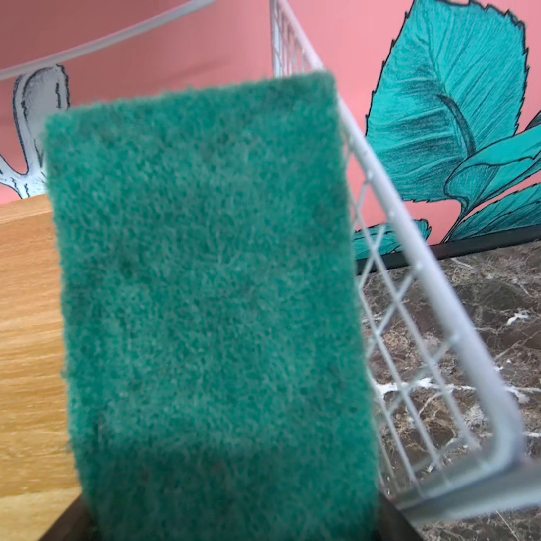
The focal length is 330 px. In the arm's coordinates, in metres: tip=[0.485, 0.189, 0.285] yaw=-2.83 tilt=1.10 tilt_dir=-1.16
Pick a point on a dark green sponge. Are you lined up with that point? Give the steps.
Dark green sponge: pixel (207, 308)
Where the gripper would land if lowered straight down: (233, 506)
Gap right in the image ≈ 0.006 m (measured parallel to the ground, though from here the point appears left of the landing spot)
Gap up in the image ≈ 0.025 m
Image right, in the arm's axes = (cos(yaw), sin(yaw)) = (cos(-2.83), sin(-2.83)) = (-0.952, -0.307)
Image up, in the arm's axes = (-sin(yaw), cos(yaw)) = (0.307, -0.952)
Move = gap right × image right + gap up × image up = 0.006 × (-0.952, -0.307) + 0.025 × (0.307, -0.952) = (0.002, -0.026) m
Target = tip + move = (0.485, 0.189) + (0.002, -0.026) = (0.487, 0.163) m
Distance to move = √(0.002² + (-0.026)²) = 0.026 m
Lined up (within 0.02 m)? 0.026 ≥ 0.02, so no
